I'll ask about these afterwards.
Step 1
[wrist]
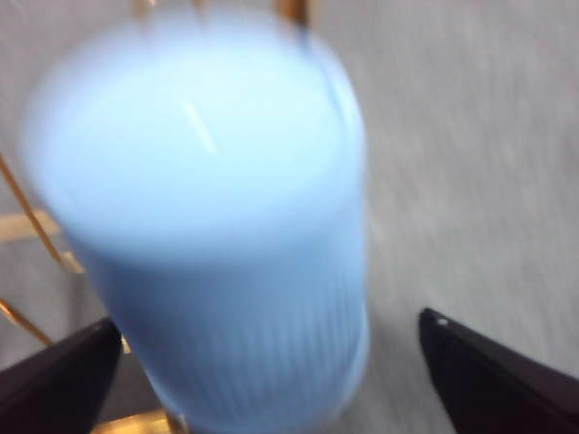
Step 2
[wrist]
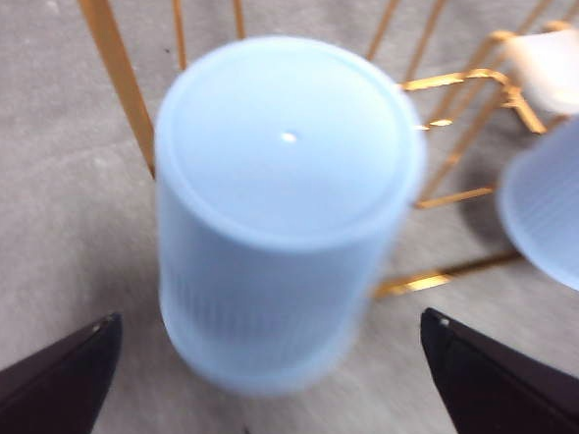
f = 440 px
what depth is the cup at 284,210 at Estimated at 9.3 centimetres.
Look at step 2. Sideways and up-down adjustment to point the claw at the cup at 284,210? Approximately 0.3 centimetres to the right and 4.4 centimetres up.
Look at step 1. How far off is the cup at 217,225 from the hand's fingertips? 6.2 centimetres from the fingertips.
